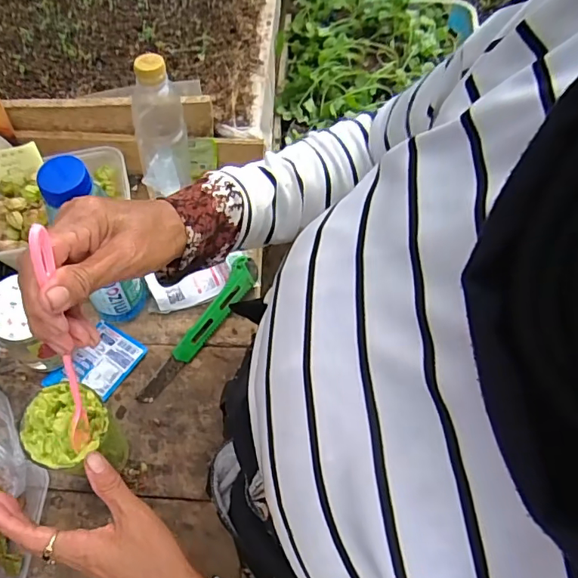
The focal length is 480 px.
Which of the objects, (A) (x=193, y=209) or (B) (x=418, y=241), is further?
(A) (x=193, y=209)

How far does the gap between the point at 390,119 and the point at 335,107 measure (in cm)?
34.6

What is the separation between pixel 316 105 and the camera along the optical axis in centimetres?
74.1

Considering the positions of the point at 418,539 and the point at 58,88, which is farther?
the point at 58,88

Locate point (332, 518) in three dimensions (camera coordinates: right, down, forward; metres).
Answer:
(0.019, 0.104, 0.214)

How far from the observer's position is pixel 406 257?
23.8 cm

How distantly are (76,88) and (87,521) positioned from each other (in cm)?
53.0

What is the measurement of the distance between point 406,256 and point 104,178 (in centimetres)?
42.7

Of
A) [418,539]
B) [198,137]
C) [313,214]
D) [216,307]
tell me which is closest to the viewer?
[418,539]

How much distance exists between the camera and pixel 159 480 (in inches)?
17.48

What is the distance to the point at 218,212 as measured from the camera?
1.101 feet

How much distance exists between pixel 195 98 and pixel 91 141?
5.58 inches

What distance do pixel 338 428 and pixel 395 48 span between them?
75.0 centimetres

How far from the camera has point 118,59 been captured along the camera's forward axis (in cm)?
65.0

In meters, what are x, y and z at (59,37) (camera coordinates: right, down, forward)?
(-0.324, -0.352, 0.659)

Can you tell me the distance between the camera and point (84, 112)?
55.8 centimetres

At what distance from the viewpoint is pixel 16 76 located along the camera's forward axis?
619 millimetres

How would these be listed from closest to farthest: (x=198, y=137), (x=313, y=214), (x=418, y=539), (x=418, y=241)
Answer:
(x=418, y=539), (x=418, y=241), (x=313, y=214), (x=198, y=137)

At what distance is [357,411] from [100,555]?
0.729 ft

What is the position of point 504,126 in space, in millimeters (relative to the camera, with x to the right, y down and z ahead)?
(87, -67, 229)

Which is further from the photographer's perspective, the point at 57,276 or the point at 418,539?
the point at 57,276

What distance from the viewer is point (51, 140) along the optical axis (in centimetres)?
57.2

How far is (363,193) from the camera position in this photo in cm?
29.0
